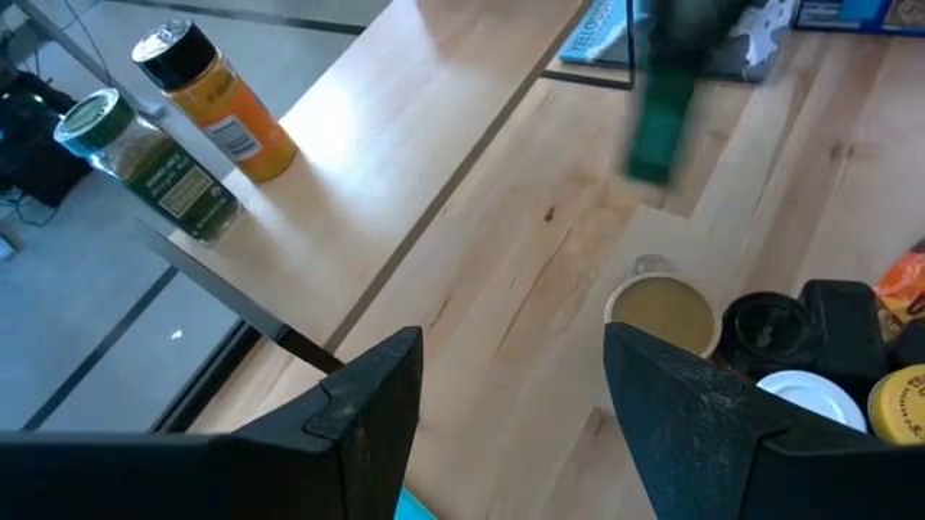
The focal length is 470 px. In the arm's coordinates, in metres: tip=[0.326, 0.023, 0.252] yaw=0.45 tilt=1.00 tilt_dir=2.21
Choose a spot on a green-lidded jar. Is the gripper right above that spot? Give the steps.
Green-lidded jar: at (104, 132)
Going straight down, the gripper lands at: (591, 508)
Error right in the image ~ -0.234 m
Error up in the image ~ 0.171 m
Image right, in the arm's axes = (cos(yaw), sin(yaw)) = (cos(0.45), sin(0.45)) = (0.900, 0.435)
Image up, in the arm's axes = (-sin(yaw), cos(yaw)) = (-0.435, 0.900)
Move = error right * image right + error up * image up = -0.234 * (0.900, 0.435) + 0.171 * (-0.435, 0.900) = (-0.285, 0.052) m
Goal = tip + move = (0.326, 0.023) + (-0.285, 0.052) = (0.041, 0.075) m
Distance to move = sqrt((-0.285)**2 + 0.052**2) = 0.290 m
Lined up (within 0.02 m)? 0.290 >= 0.02, so no
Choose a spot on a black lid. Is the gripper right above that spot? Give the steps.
Black lid: at (175, 52)
Going straight down, the gripper lands at: (591, 508)
Error right in the image ~ -0.199 m
Error up in the image ~ 0.225 m
Image right, in the arm's axes = (cos(yaw), sin(yaw)) = (cos(0.45), sin(0.45)) = (0.900, 0.435)
Image up, in the arm's axes = (-sin(yaw), cos(yaw)) = (-0.435, 0.900)
Move = error right * image right + error up * image up = -0.199 * (0.900, 0.435) + 0.225 * (-0.435, 0.900) = (-0.277, 0.116) m
Goal = tip + move = (0.326, 0.023) + (-0.277, 0.116) = (0.049, 0.139) m
Distance to move = sqrt((-0.277)**2 + 0.116**2) = 0.300 m
Lined up (within 0.02 m)? 0.300 >= 0.02, so no
